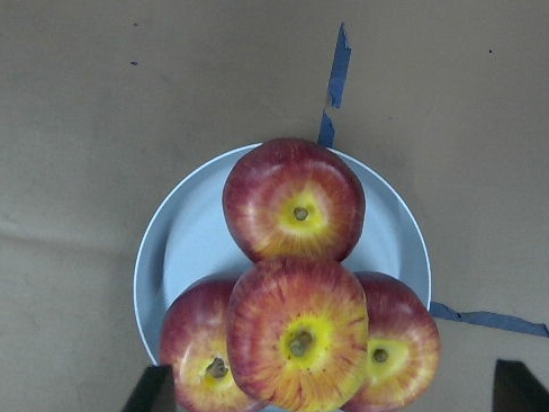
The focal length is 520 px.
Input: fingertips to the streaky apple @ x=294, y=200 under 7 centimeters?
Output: nope
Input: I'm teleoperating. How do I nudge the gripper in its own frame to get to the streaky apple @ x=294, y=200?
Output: 1.2 centimeters to the left, then 4.2 centimeters up, then 10.8 centimeters forward
